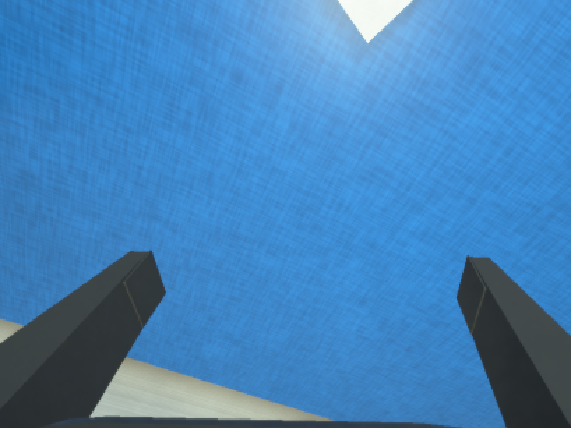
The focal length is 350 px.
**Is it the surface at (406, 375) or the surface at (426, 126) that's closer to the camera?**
The surface at (426, 126).

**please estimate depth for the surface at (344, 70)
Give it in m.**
0.240 m.

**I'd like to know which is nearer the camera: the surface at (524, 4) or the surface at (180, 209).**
The surface at (524, 4).

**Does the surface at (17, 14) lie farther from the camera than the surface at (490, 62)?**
Yes.

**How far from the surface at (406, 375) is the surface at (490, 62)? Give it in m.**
0.329 m.

